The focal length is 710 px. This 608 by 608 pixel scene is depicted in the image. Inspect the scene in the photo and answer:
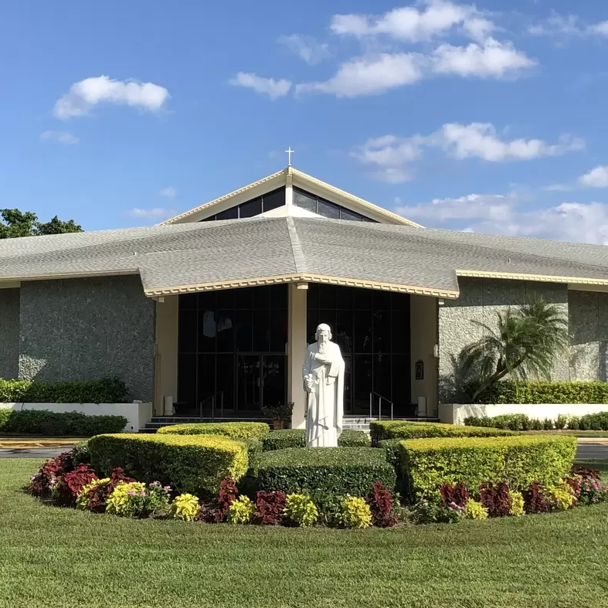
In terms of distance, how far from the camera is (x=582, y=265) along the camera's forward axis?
26.4 meters

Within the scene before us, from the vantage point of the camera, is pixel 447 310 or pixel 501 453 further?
pixel 447 310

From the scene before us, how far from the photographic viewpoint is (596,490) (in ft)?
32.6

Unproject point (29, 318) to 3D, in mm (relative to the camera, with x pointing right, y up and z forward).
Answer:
(-9541, -510, 24710)

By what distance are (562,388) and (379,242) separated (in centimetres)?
842

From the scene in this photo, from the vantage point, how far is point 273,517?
847cm

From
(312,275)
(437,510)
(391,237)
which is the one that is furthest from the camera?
(391,237)

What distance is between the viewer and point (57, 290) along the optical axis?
2463cm

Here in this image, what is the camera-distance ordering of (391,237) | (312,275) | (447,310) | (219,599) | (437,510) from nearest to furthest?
(219,599), (437,510), (312,275), (447,310), (391,237)

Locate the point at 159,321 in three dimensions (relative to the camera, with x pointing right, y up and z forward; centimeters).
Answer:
(-508, -62, 2499)

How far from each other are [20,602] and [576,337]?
78.4 ft

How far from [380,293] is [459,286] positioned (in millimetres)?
5203

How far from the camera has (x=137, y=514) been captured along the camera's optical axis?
356 inches

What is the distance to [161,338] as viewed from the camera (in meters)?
25.9

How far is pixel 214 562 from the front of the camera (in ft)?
22.5

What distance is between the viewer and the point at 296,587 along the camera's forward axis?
6.09m

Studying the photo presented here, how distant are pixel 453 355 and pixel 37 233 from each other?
38.9 m

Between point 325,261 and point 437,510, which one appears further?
point 325,261

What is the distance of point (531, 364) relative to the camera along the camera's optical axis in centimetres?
2318

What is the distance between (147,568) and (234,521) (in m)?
2.00

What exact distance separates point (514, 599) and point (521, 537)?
6.88 feet

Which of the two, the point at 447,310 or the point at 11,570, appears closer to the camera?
the point at 11,570

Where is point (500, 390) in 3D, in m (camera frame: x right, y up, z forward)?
(6.56, -2.89, 23.78)
